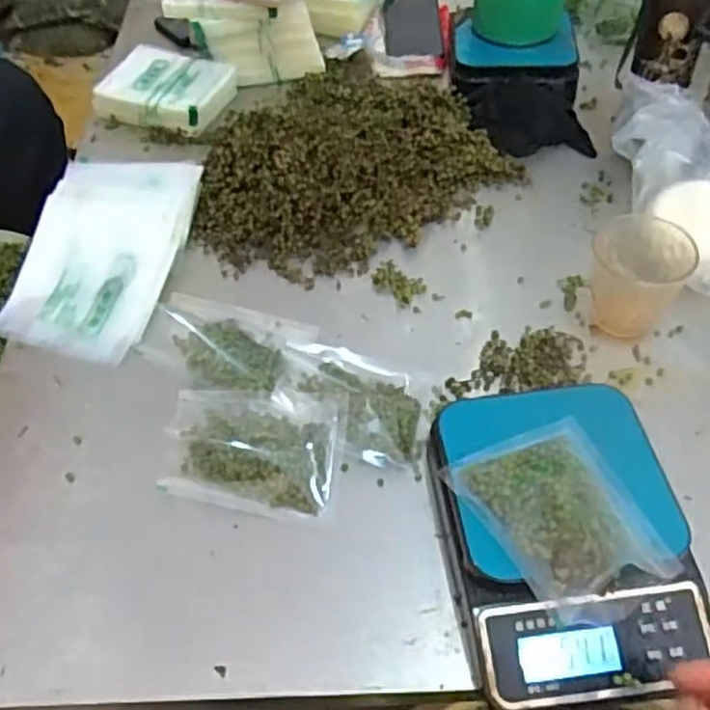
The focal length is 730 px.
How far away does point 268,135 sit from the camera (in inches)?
29.55

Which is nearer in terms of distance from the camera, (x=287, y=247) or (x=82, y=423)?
(x=82, y=423)

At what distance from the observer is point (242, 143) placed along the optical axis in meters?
0.753

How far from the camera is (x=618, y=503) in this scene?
46.5cm

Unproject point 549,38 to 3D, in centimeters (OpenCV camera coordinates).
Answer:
(23.9, -38.9, 90.2)

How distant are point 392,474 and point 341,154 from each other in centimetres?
35.4

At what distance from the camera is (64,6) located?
71.61 inches

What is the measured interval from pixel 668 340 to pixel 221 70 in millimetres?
611

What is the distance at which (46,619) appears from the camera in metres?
0.506

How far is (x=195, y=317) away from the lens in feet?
2.105

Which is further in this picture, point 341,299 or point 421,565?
point 341,299

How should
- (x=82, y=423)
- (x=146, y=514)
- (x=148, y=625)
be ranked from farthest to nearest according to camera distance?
(x=82, y=423) → (x=146, y=514) → (x=148, y=625)

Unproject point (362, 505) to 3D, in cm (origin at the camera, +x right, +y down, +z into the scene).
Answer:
(0.6, 11.5, 56.0)

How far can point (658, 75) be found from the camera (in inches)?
29.82

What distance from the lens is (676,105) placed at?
640 millimetres

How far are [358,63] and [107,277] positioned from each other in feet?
1.532

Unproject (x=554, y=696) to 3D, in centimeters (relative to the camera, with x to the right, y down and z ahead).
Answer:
(12.2, 20.9, 44.9)

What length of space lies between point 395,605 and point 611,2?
85.3 cm

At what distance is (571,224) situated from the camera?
2.462 ft

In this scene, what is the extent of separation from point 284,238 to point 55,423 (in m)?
0.278

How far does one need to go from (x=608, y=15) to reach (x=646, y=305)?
538mm

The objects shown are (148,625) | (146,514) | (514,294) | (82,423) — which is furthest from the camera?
(514,294)

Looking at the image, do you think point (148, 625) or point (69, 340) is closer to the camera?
point (148, 625)
